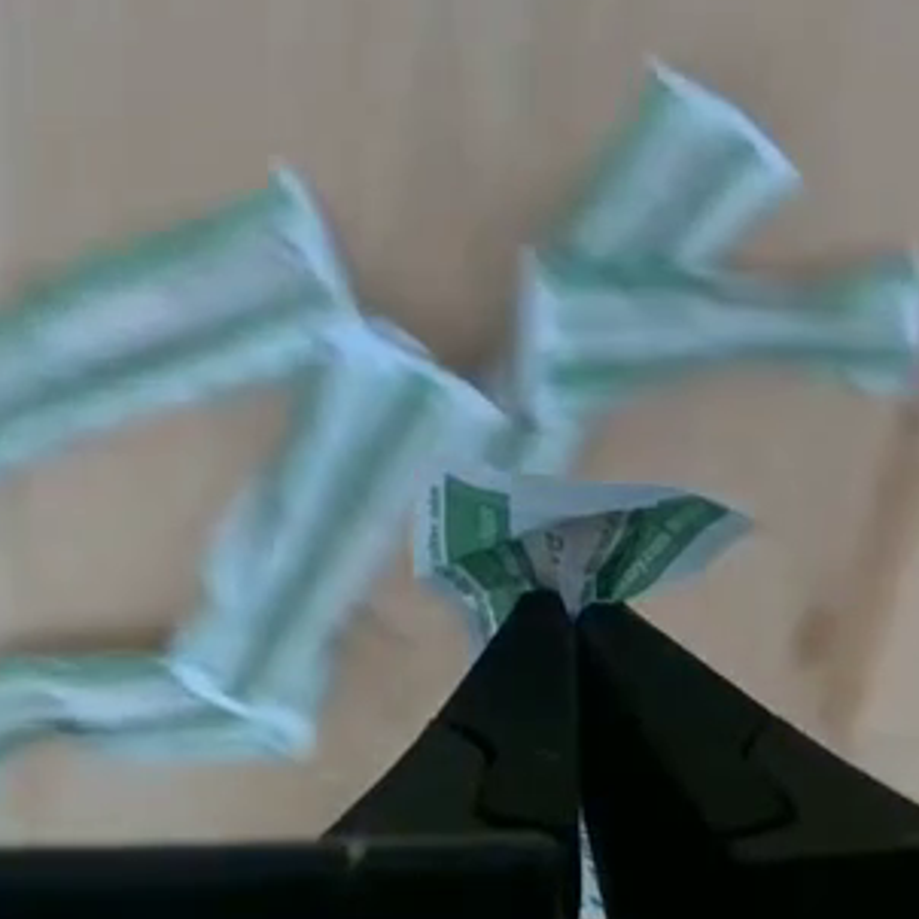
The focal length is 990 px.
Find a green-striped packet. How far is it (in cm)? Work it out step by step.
Pixel: (190, 317)
Endpoints: (78, 263), (148, 415)
Apparent size = √((148 − 78)² + (415 − 263)²) = 167 px
Real size ≈ 3.2 cm
Depth = focal length × real size ÷ apparent size = 990 × 3.2 ÷ 167 = 19.0 cm
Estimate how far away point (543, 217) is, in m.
0.191
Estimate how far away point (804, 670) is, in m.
0.245
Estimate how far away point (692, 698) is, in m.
0.077
